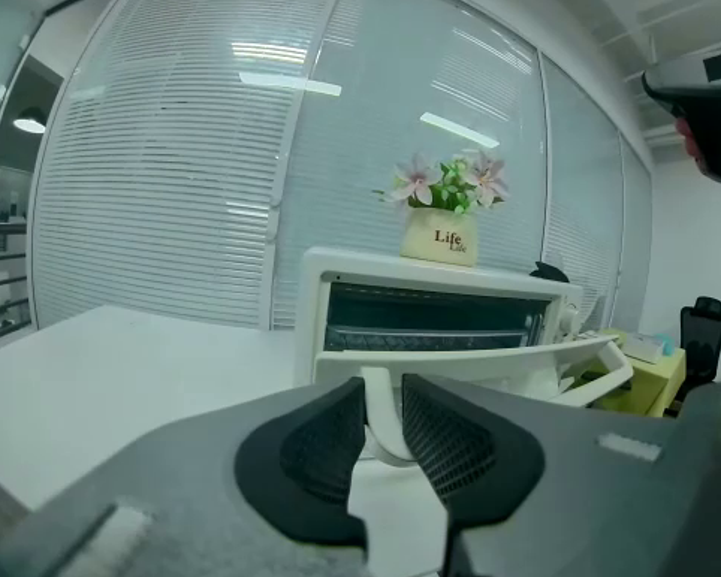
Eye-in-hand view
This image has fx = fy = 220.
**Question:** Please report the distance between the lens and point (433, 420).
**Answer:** 3.4 in.

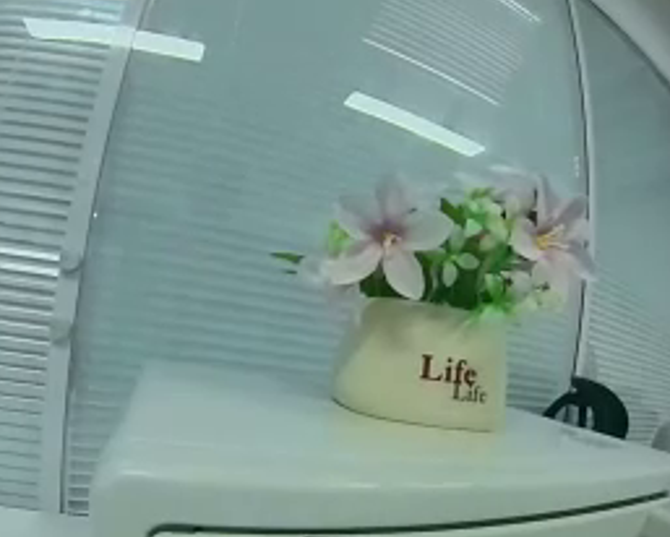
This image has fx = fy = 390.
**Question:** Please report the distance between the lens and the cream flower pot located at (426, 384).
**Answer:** 9.3 in.

